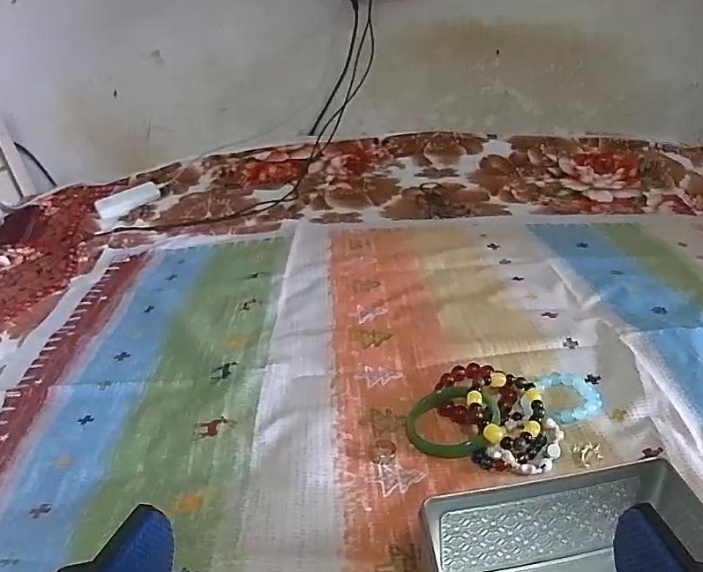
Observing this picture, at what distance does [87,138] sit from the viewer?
1.180 m

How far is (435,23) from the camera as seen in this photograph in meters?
1.074

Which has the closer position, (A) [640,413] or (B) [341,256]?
(A) [640,413]

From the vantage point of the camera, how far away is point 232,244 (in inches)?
33.74

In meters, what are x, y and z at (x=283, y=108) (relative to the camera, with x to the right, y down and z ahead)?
(-0.153, -0.397, 1.157)

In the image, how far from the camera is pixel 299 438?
15.82 inches

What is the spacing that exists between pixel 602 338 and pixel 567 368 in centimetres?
7.1

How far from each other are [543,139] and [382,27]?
1.401 ft

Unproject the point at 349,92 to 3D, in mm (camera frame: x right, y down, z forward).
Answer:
(-9, -427, 1140)

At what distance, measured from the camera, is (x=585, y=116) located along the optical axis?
114.1 centimetres

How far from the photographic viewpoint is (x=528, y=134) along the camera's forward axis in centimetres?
116.4

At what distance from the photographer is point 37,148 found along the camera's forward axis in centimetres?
118.6

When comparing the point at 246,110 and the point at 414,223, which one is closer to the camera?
the point at 414,223

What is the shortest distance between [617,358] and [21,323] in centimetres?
73.5

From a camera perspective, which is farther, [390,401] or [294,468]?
[390,401]

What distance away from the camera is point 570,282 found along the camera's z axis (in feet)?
2.078

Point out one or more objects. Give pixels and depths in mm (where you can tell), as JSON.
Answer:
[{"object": "light blue bead bracelet", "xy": [571, 396]}, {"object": "floral bedspread", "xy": [560, 176], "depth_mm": 1028}, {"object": "green bangle", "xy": [447, 427]}]

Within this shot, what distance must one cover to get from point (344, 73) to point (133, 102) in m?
0.490
